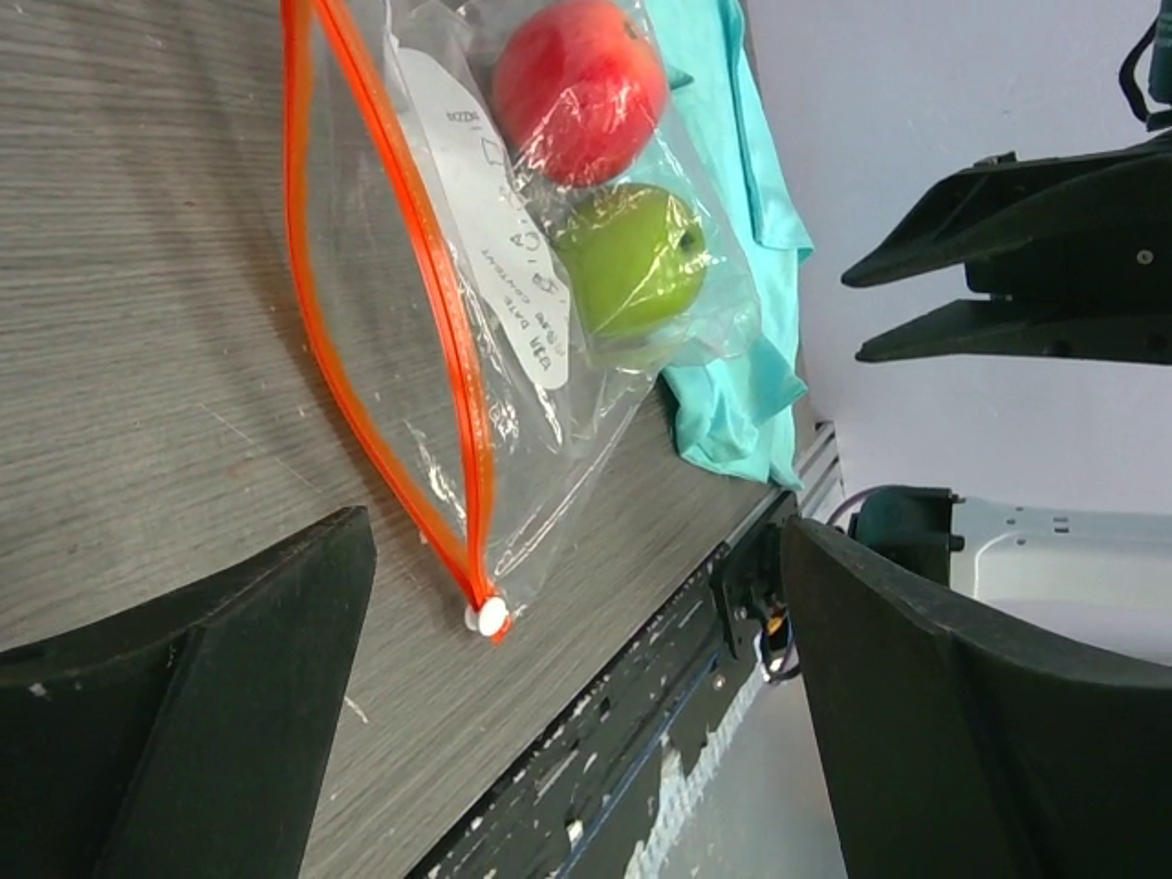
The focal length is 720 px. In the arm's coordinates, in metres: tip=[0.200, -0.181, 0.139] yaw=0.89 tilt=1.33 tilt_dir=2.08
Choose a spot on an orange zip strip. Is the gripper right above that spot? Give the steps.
Orange zip strip: at (469, 568)
Where the gripper would land: (228, 549)
Error right in the image ≈ 0.084 m
Error up in the image ≈ -0.001 m
Image right, in the arm's axes = (cos(yaw), sin(yaw)) = (cos(0.89), sin(0.89)) = (0.629, 0.777)
Image up, in the arm's axes = (-sin(yaw), cos(yaw)) = (-0.777, 0.629)
Move = error right × image right + error up × image up = 0.084 × (0.629, 0.777) + (-0.001) × (-0.777, 0.629) = (0.054, 0.065) m
Goal = tip + move = (0.200, -0.181) + (0.054, 0.065) = (0.254, -0.116) m
Distance to move = √(0.054² + 0.065²) = 0.085 m
Lined up (within 0.02 m)? 0.085 ≥ 0.02, so no
